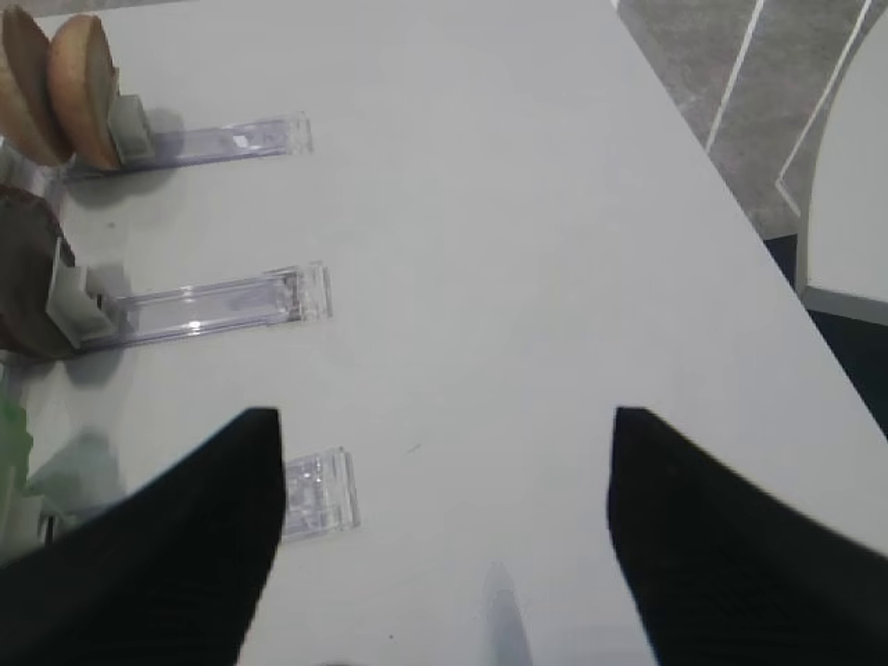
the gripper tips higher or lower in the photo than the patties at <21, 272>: Lower.
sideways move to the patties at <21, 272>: 17.5 cm left.
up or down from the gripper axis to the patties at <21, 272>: Down.
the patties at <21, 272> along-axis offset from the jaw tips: 16.6 cm.
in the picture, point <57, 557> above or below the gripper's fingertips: Below.
